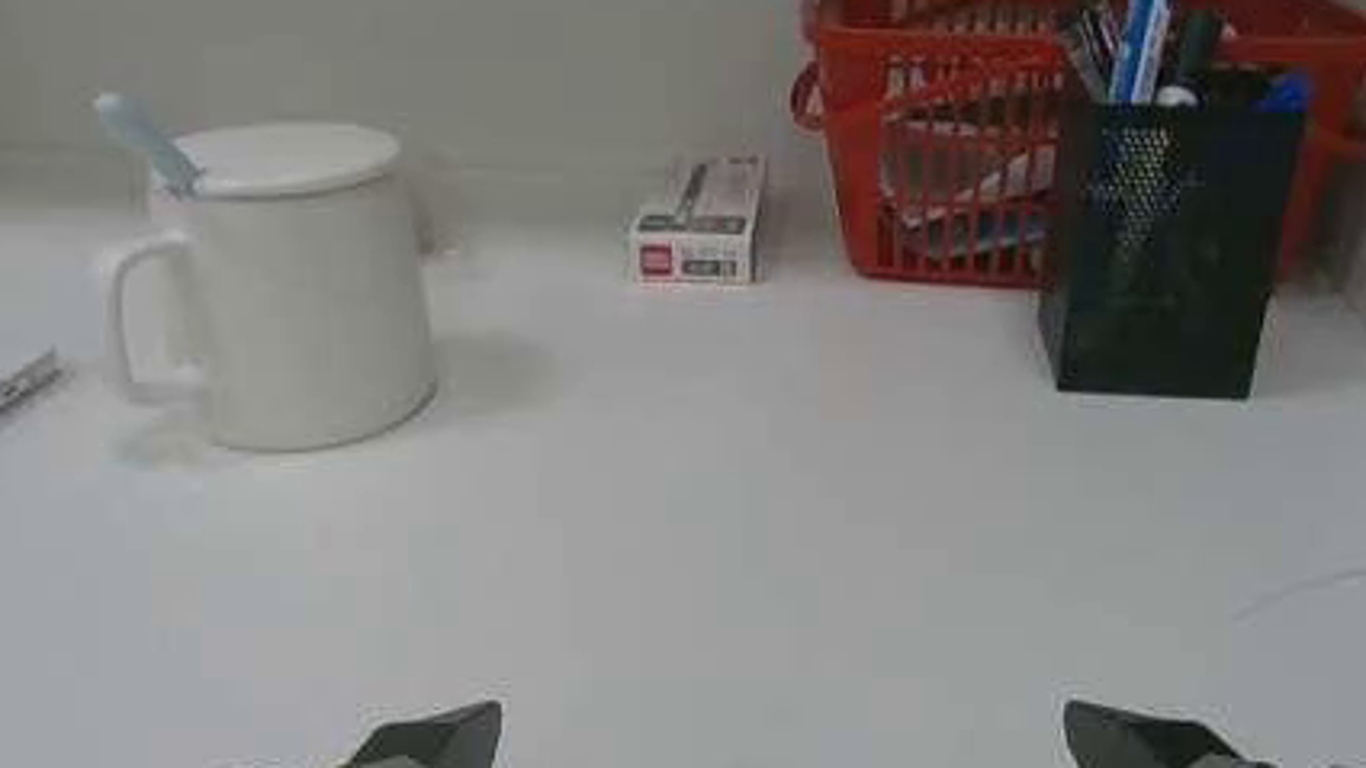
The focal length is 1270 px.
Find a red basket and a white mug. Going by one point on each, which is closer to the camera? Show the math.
Red basket: pixel (933, 85), depth ~ 52.6 cm
White mug: pixel (300, 332), depth ~ 42.4 cm
Compare the depths: 42.4 < 52.6
Closer: white mug
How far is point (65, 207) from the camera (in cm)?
69.7
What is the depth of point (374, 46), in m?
0.748
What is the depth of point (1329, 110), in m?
0.522
